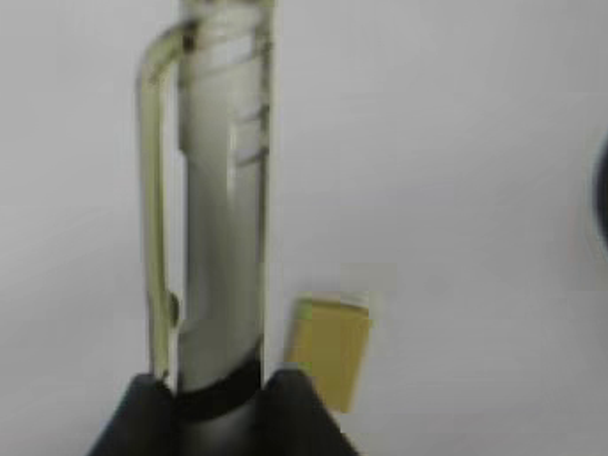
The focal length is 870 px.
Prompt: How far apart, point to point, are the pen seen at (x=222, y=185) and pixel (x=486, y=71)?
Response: 18 centimetres

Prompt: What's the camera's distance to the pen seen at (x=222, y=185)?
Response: 10 centimetres

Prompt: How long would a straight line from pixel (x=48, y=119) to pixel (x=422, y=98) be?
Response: 11 centimetres

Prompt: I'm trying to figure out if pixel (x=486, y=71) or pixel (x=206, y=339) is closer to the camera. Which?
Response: pixel (x=206, y=339)

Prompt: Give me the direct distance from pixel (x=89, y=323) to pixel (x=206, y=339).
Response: 17 centimetres

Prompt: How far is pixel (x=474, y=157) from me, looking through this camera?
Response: 27 centimetres

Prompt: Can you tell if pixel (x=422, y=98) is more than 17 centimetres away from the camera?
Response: yes

